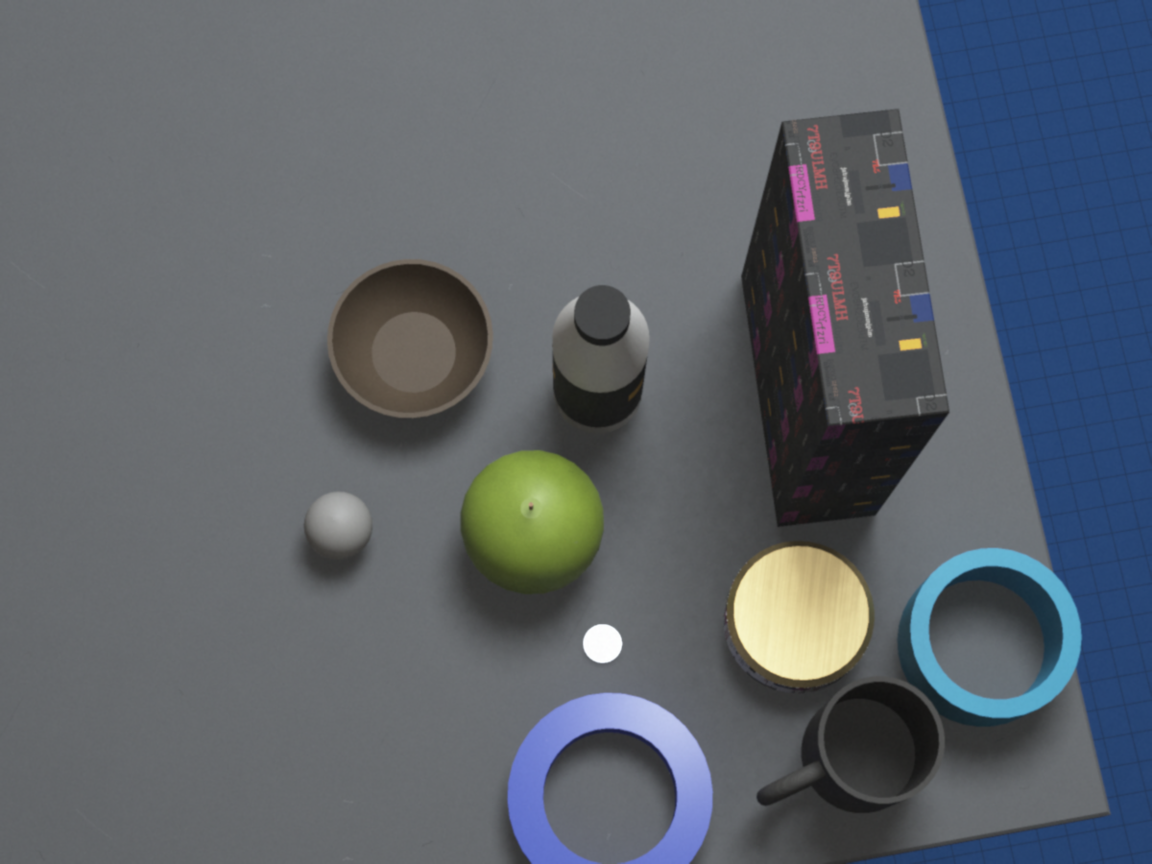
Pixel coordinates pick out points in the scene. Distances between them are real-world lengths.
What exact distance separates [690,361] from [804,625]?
18.1 centimetres

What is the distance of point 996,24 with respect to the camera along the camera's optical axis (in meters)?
2.34

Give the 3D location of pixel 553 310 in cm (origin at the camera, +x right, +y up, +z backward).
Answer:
(-1.4, 7.4, -126.5)

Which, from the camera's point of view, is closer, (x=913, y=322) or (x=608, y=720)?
(x=913, y=322)

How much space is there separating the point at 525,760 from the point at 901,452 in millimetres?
283

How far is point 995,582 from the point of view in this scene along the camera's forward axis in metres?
1.22

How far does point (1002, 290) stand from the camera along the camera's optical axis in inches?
88.97

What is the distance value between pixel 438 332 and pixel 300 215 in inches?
4.54

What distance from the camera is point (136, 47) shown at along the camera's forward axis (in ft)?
4.29

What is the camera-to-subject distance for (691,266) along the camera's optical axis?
1273 mm

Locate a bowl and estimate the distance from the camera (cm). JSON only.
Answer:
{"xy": [410, 338], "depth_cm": 125.6}

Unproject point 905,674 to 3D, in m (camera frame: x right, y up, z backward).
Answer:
(0.192, -0.141, -1.209)

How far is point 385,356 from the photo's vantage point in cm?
125.4

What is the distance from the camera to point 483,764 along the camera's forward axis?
3.933ft

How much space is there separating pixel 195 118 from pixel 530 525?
0.35 meters

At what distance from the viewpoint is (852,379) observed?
1001 millimetres

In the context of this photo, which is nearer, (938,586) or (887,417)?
(887,417)

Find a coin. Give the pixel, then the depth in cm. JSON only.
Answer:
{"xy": [602, 643], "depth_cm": 121.4}

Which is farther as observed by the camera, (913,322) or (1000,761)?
(1000,761)
